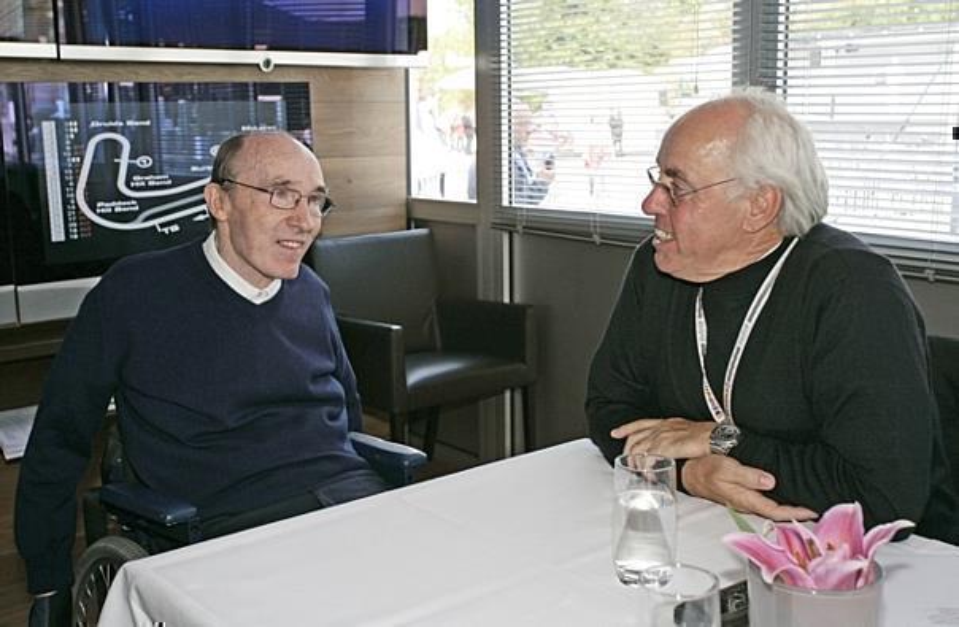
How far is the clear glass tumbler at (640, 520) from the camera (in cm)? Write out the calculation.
Endpoints: (644, 454), (644, 586)
True size: about 17.0 cm
Size in the image = 586 - 454 = 132 px
Focal length: about 1140 px
Depth = focal length * true size / size in the image = 1140 * 17.0 / 132 = 146.8 cm
